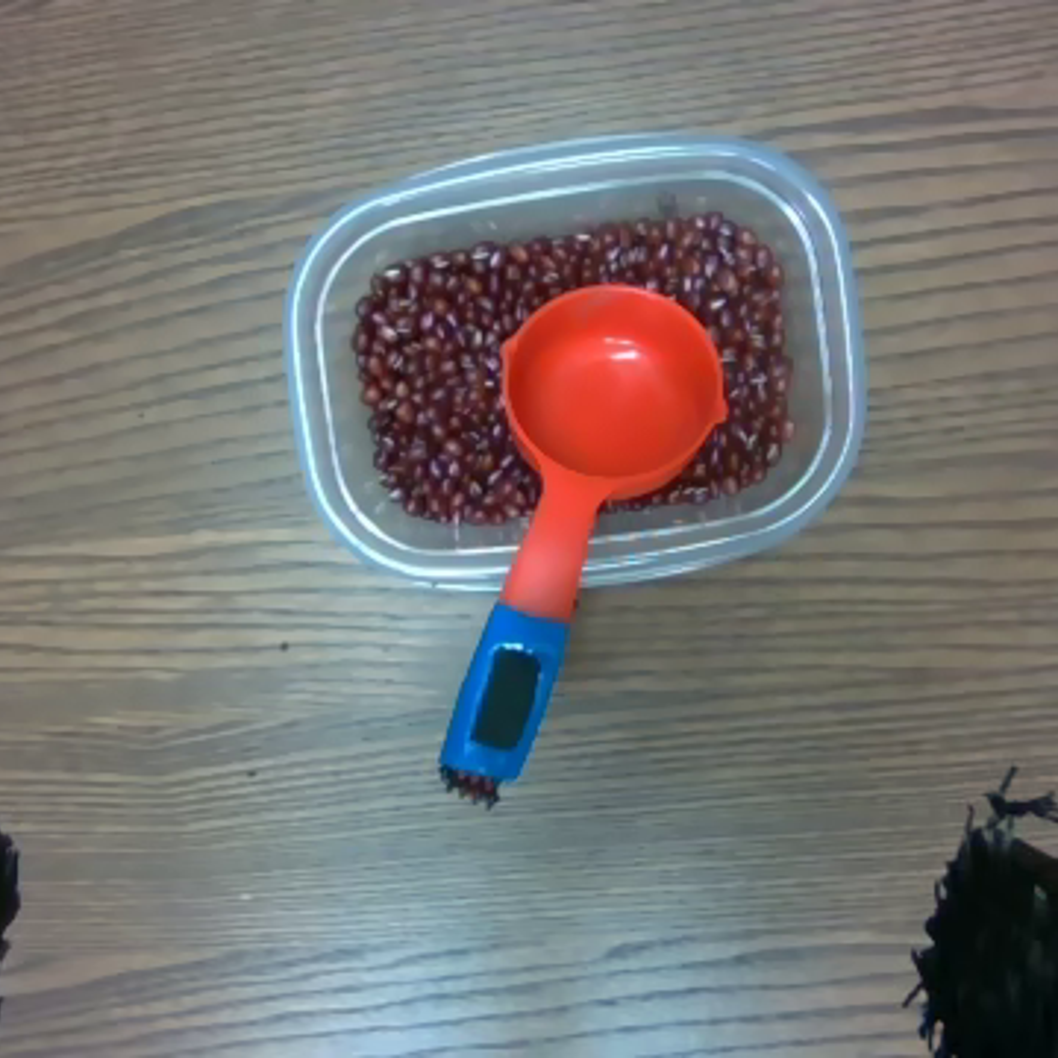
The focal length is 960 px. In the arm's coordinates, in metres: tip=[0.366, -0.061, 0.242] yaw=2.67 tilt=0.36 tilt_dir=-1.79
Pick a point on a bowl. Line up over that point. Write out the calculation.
Bowl: at (556, 189)
Where the gripper would land: (544, 604)
Error right in the image ≈ 0.001 m
Error up in the image ≈ 0.115 m
Image right, in the arm's axes = (cos(yaw), sin(yaw)) = (cos(2.67), sin(2.67)) = (-0.891, 0.454)
Image up, in the arm's axes = (-sin(yaw), cos(yaw)) = (-0.454, -0.891)
Move = error right × image right + error up × image up = 0.001 × (-0.891, 0.454) + 0.115 × (-0.454, -0.891) = (-0.053, -0.102) m
Target = tip + move = (0.366, -0.061) + (-0.053, -0.102) = (0.313, -0.163) m
Distance to move = √((-0.053)² + (-0.102)²) = 0.115 m
Lined up to begin with (within 0.02 m)? 0.115 ≥ 0.02, so no
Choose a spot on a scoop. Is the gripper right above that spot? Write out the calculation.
Scoop: at (615, 368)
Where the gripper would land: (544, 604)
Error right in the image ≈ 0.019 m
Error up in the image ≈ 0.067 m
Image right, in the arm's axes = (cos(yaw), sin(yaw)) = (cos(2.67), sin(2.67)) = (-0.891, 0.454)
Image up, in the arm's axes = (-sin(yaw), cos(yaw)) = (-0.454, -0.891)
Move = error right × image right + error up × image up = 0.019 × (-0.891, 0.454) + 0.067 × (-0.454, -0.891) = (-0.047, -0.051) m
Target = tip + move = (0.366, -0.061) + (-0.047, -0.051) = (0.319, -0.112) m
Distance to move = √((-0.047)² + (-0.051)²) = 0.069 m
Lined up (within 0.02 m)? 0.069 ≥ 0.02, so no
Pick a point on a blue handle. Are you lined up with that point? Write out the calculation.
Blue handle: at (504, 695)
Where the gripper would land: (544, 604)
Error right in the image ≈ -0.011 m
Error up in the image ≈ -0.023 m
Image right, in the arm's axes = (cos(yaw), sin(yaw)) = (cos(2.67), sin(2.67)) = (-0.891, 0.454)
Image up, in the arm's axes = (-sin(yaw), cos(yaw)) = (-0.454, -0.891)
Move = error right × image right + error up × image up = -0.011 × (-0.891, 0.454) + (-0.023) × (-0.454, -0.891) = (0.020, 0.015) m
Target = tip + move = (0.366, -0.061) + (0.020, 0.015) = (0.386, -0.046) m
Distance to move = √(0.020² + 0.015²) = 0.025 m
Lined up (within 0.02 m)? 0.025 ≥ 0.02, so no
